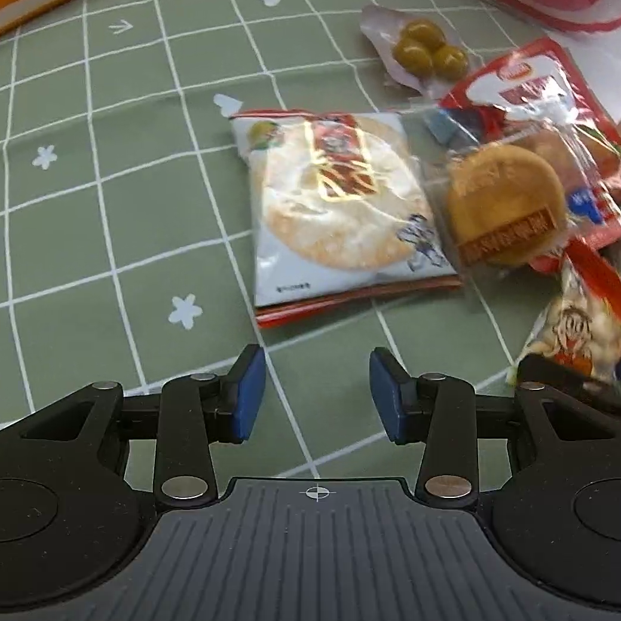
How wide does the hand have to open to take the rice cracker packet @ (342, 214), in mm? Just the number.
74
